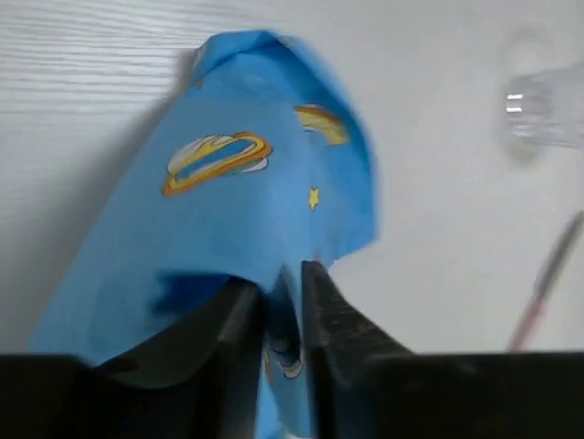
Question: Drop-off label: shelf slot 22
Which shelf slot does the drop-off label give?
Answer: Slot 22

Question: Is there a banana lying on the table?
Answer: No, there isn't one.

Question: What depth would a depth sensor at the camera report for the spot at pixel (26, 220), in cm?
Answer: around 24.5 cm

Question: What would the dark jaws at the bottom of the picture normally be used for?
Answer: They are used for gripping and picking up objects.

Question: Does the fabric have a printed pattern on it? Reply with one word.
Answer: Yes

